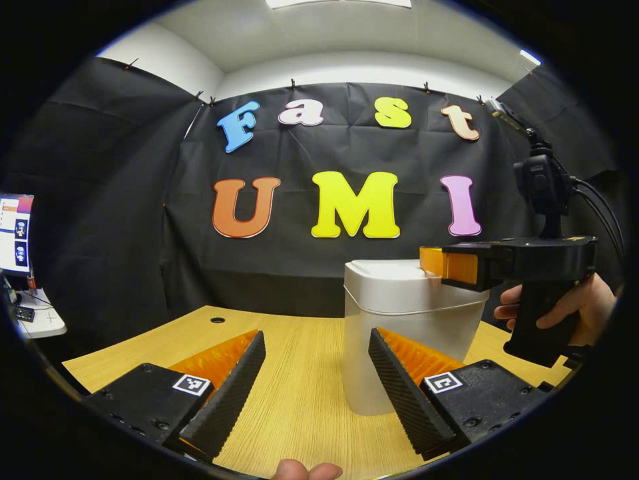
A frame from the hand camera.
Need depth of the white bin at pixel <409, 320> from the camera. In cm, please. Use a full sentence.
The image puts the white bin at pixel <409, 320> at a depth of 19.3 centimetres.
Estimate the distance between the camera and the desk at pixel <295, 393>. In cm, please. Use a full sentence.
The distance between the lens and the desk at pixel <295, 393> is 29.0 centimetres.
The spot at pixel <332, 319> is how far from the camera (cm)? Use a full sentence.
The spot at pixel <332, 319> appears at a camera distance of 69.3 centimetres.
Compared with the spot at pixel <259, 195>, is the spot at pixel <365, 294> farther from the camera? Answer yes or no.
No.
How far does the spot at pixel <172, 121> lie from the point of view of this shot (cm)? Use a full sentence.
The spot at pixel <172, 121> has a depth from the camera of 68.3 centimetres.
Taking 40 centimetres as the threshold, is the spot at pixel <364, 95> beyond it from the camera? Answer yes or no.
Yes.
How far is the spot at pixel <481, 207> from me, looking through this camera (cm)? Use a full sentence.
From the lens, the spot at pixel <481, 207> is about 69.8 centimetres away.
